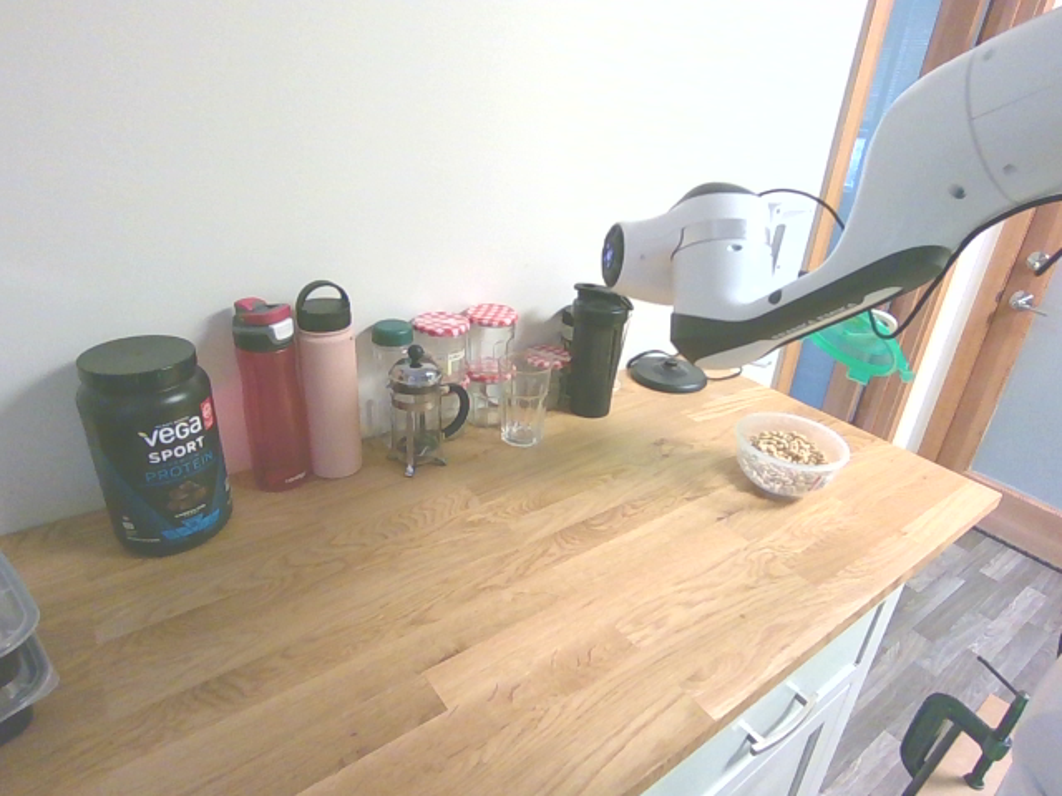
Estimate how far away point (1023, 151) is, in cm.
38.9
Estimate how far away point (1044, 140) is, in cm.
37.8
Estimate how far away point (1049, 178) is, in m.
0.395
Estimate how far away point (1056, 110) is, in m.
0.368
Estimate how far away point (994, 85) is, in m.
0.389
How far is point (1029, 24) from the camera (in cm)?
38.6
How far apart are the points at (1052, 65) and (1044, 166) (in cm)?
5.5
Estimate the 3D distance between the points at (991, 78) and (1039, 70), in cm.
2.5
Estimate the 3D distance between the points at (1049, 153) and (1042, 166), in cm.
0.9
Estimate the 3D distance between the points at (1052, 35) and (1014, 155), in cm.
6.3
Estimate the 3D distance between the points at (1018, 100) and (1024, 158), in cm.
3.4
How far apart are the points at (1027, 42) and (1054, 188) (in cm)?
8.8
